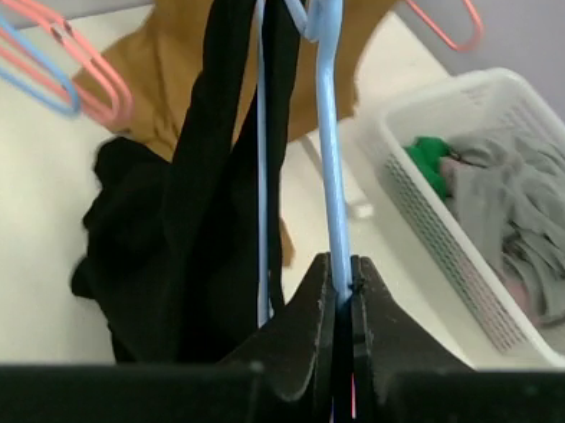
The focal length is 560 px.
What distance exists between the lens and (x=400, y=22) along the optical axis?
0.893 m

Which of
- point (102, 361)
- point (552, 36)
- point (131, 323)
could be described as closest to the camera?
point (131, 323)

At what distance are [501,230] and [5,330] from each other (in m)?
0.477

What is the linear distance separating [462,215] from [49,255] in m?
0.413

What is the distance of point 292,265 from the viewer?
620 mm

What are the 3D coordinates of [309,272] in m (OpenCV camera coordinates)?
(0.006, 0.014, 0.127)

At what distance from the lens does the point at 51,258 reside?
1.849 feet

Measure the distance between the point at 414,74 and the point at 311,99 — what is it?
358mm

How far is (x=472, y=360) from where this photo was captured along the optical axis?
608mm

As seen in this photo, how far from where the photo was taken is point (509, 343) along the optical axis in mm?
581

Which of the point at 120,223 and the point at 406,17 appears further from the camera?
the point at 406,17

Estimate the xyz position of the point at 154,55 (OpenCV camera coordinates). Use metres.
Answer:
(-0.154, -0.191, 0.702)

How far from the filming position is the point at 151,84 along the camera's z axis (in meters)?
0.681

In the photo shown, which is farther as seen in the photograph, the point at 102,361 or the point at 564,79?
the point at 564,79

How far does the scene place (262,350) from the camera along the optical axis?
0.280ft

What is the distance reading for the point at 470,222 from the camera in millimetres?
577

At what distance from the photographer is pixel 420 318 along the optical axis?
2.034 feet

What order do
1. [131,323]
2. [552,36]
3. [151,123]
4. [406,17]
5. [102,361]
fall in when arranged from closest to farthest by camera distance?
[131,323]
[102,361]
[151,123]
[552,36]
[406,17]

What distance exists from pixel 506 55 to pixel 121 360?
70.2 cm

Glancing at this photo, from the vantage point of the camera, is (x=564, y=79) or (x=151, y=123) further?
(x=564, y=79)

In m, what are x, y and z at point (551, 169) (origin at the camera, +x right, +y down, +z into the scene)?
(0.318, -0.050, 0.628)

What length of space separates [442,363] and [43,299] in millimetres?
526

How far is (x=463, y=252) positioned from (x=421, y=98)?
20.1 centimetres
